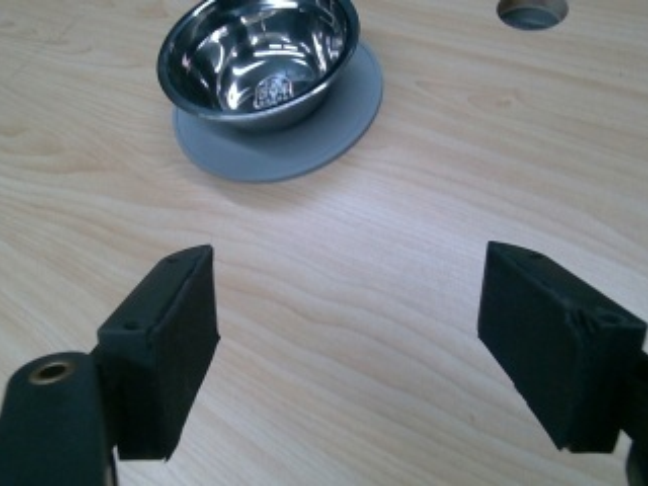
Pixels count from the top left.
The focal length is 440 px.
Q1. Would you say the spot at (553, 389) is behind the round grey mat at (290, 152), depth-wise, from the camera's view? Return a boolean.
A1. False

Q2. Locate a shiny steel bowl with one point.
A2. (258, 55)

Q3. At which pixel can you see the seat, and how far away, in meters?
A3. I'd need a view that shows the seat, and this one doesn't.

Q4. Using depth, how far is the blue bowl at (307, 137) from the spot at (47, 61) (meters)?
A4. I'd need a view that shows the blue bowl, and this one doesn't.

